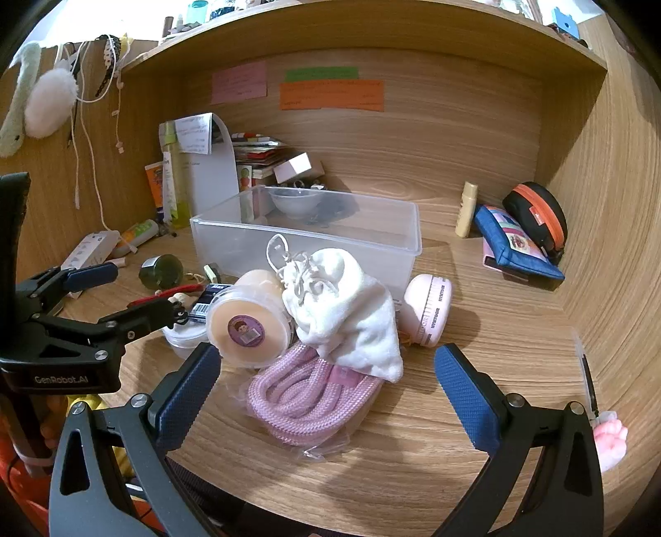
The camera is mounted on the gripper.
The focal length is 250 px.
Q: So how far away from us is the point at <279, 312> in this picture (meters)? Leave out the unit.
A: 0.174
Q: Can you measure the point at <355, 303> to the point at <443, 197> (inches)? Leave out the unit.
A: 15.6
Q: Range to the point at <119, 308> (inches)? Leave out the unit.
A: 9.5
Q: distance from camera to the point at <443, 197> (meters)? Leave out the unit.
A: 0.440
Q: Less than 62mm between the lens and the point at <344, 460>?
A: no
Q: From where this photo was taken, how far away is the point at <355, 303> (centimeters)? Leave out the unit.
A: 14.7
